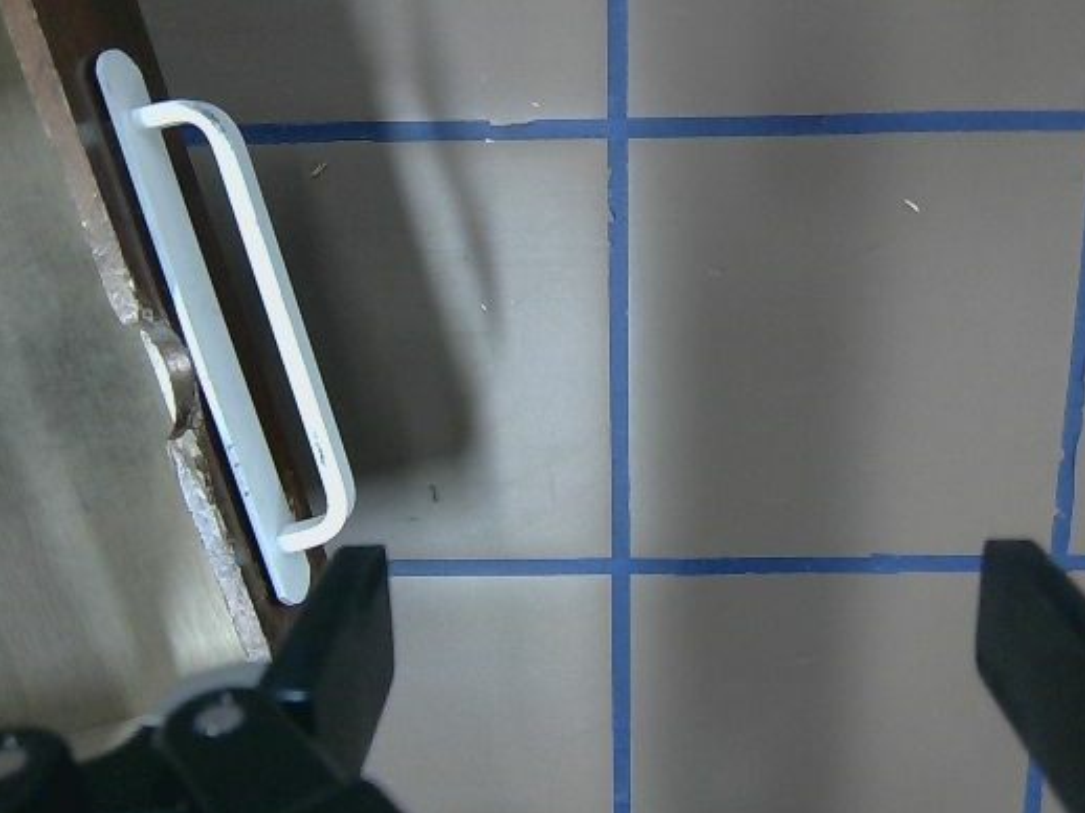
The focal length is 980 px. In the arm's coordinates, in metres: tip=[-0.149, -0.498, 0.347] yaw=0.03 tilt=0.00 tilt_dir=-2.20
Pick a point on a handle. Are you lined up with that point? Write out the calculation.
Handle: pixel (141, 120)
Going straight down, the gripper lands at: (651, 261)
Gap right in the image ≈ -0.173 m
Gap up in the image ≈ 0.074 m
Image right, in the arm's axes = (cos(yaw), sin(yaw)) = (cos(0.03), sin(0.03)) = (1.000, 0.030)
Image up, in the arm's axes = (-sin(yaw), cos(yaw)) = (-0.030, 1.000)
Move = gap right × image right + gap up × image up = -0.173 × (1.000, 0.030) + 0.074 × (-0.030, 1.000) = (-0.175, 0.069) m
New position = tip + move = (-0.149, -0.498) + (-0.175, 0.069) = (-0.324, -0.429) m
Distance to move = √((-0.175)² + 0.069²) = 0.188 m
Lined up (within 0.02 m)? 0.188 ≥ 0.02, so no
